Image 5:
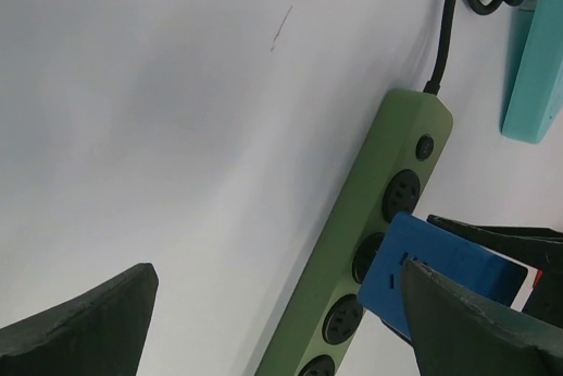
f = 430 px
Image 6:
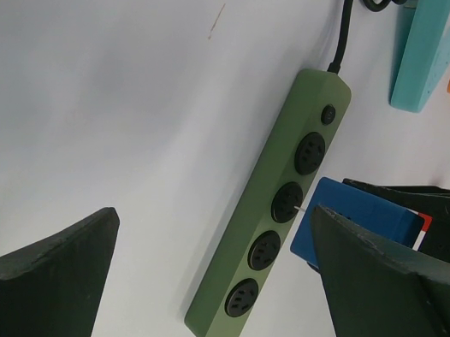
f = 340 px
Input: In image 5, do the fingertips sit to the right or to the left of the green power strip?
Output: left
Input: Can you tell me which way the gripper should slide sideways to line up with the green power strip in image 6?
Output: right
